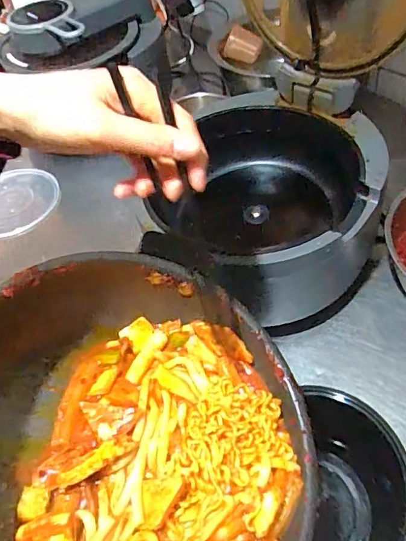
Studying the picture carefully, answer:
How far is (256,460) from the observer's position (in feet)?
1.24

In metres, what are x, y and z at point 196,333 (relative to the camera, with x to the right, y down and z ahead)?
(-0.005, 0.056, 0.449)

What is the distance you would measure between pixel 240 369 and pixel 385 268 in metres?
0.38

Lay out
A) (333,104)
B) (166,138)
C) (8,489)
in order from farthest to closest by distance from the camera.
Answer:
1. (333,104)
2. (8,489)
3. (166,138)

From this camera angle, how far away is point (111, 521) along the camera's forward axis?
13.84 inches

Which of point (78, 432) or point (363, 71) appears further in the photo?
point (363, 71)

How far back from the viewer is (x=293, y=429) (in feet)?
1.33

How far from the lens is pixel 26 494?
1.169ft

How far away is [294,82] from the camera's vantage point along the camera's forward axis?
65.3 centimetres

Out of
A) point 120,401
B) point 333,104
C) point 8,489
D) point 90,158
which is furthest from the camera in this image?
point 90,158

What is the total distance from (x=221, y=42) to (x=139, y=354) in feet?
2.47

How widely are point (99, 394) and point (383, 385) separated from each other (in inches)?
13.69

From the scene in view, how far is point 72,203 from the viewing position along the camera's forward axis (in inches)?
40.10

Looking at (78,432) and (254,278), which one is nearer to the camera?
(78,432)

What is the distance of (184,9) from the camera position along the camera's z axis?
1.10 metres

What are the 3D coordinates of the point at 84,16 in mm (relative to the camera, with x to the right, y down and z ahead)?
(-224, -481, 878)

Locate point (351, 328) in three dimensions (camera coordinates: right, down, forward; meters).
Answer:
(0.197, 0.075, 0.624)

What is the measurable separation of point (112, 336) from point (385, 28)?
1.555ft

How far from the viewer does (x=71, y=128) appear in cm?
30.5

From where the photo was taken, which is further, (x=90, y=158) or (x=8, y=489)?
(x=90, y=158)

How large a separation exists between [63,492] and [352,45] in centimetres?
56.9

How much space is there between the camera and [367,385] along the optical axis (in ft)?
1.90

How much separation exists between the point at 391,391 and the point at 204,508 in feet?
1.00
